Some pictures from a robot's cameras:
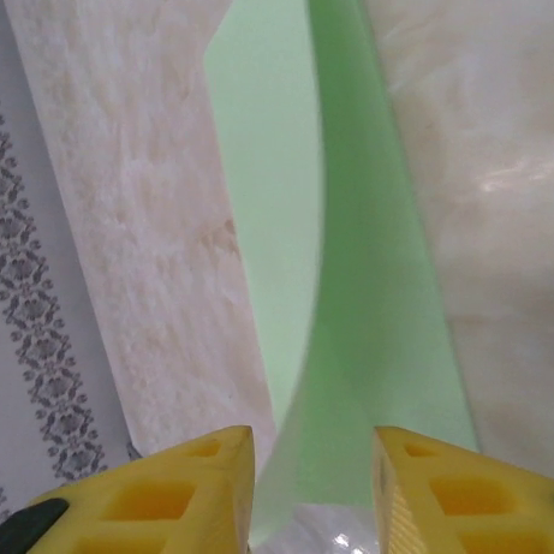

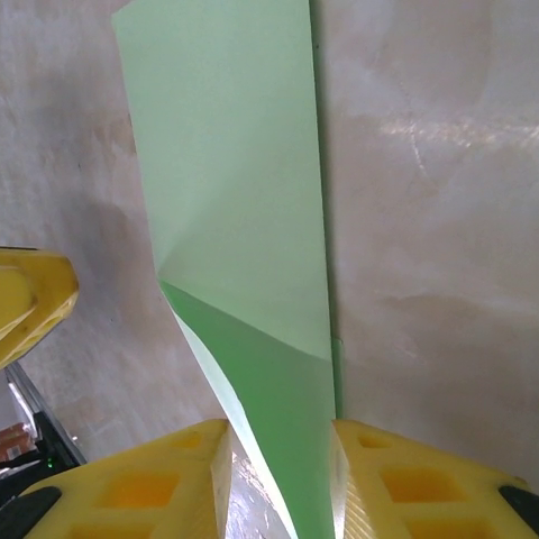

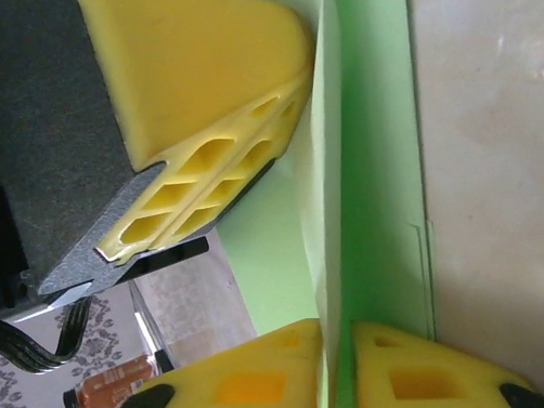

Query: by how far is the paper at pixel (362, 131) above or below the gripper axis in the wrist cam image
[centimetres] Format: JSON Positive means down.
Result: {"down_cm": -4.4}
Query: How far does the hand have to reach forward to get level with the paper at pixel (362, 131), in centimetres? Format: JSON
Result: {"result_cm": 1.1}
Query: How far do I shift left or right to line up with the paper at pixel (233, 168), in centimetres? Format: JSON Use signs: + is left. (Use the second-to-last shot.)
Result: {"left_cm": 1.3}
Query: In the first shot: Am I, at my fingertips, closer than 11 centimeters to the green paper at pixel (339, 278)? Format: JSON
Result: {"result": true}
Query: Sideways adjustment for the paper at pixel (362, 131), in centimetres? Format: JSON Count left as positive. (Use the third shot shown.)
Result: {"left_cm": -0.5}
